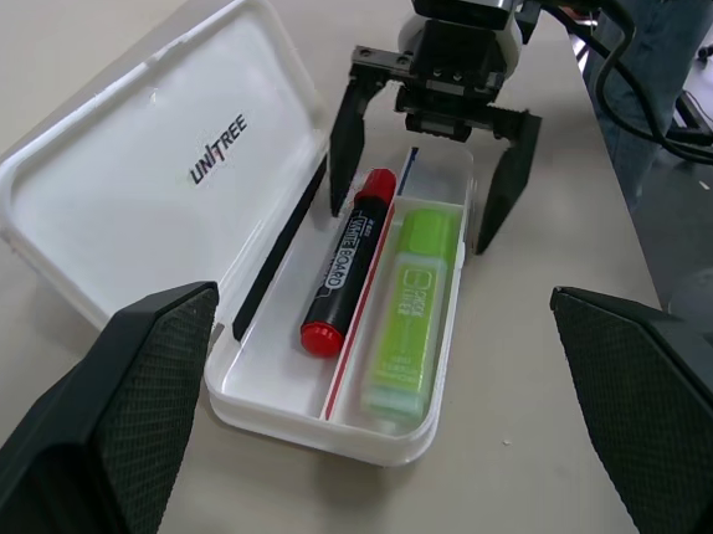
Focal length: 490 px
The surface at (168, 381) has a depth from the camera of 7.6 cm.
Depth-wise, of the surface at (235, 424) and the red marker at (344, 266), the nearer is the surface at (235, 424).
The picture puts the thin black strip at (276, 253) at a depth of 24.4 cm.
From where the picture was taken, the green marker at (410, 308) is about 20.7 cm away.
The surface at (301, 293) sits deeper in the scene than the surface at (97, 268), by 7.2 cm.
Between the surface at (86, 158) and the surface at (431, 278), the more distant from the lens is the surface at (431, 278).
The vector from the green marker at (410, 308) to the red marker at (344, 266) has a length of 4.0 cm.
